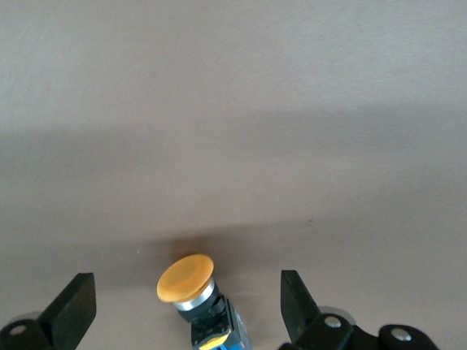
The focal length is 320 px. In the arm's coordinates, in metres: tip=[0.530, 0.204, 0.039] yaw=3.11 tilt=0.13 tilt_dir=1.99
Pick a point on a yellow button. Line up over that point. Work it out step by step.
Yellow button: at (186, 278)
Going straight down, the gripper lands at: (190, 236)
Error right in the picture ≈ -0.003 m
Error up in the picture ≈ -0.018 m
Picture right, in the arm's axes = (cos(yaw), sin(yaw)) = (cos(3.11), sin(3.11)) = (-1.000, 0.032)
Picture up, in the arm's axes = (-sin(yaw), cos(yaw)) = (-0.032, -1.000)
Move = error right × picture right + error up × picture up = -0.003 × (-1.000, 0.032) + (-0.018) × (-0.032, -1.000) = (0.004, 0.018) m
Target = tip + move = (0.530, 0.204) + (0.004, 0.018) = (0.534, 0.222) m
Length of the move = √(0.004² + 0.018²) = 0.018 m
Lined up before the move (within 0.02 m)? 0.018 < 0.02, so yes
